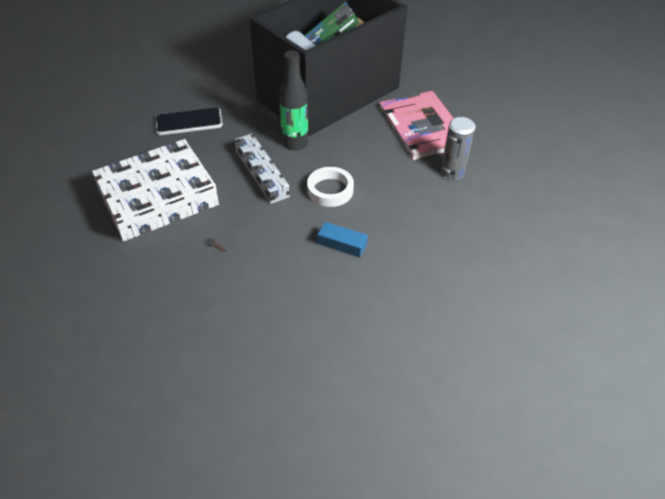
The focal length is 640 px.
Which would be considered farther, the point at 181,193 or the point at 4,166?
the point at 4,166

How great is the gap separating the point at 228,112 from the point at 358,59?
0.344 metres

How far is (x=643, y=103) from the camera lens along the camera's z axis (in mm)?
1606

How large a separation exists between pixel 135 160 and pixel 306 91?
1.304 feet

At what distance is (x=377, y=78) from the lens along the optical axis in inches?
61.45

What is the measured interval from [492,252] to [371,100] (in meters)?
0.533

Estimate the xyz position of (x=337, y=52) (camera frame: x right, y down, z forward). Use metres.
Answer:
(0.012, -0.429, 1.412)

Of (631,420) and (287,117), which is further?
(287,117)

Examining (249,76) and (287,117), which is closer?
(287,117)

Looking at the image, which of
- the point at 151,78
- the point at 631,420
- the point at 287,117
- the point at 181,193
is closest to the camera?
the point at 631,420

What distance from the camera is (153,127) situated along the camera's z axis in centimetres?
153.3

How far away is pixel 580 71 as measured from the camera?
169.3 cm

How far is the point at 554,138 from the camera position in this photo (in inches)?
59.72

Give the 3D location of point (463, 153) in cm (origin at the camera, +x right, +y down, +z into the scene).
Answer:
(27.2, -19.9, 136.1)

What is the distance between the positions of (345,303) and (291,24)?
2.382 feet

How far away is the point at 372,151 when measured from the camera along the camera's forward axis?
58.24 inches

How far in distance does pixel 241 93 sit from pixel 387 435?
3.166 feet

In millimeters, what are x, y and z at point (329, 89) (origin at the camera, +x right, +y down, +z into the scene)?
(-8, -362, 1464)

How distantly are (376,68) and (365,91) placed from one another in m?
0.059

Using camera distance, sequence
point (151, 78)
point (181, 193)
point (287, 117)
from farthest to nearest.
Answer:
point (151, 78), point (287, 117), point (181, 193)

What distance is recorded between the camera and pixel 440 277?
1240 millimetres

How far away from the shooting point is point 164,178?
4.348 feet

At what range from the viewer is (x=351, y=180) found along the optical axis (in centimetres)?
138.0
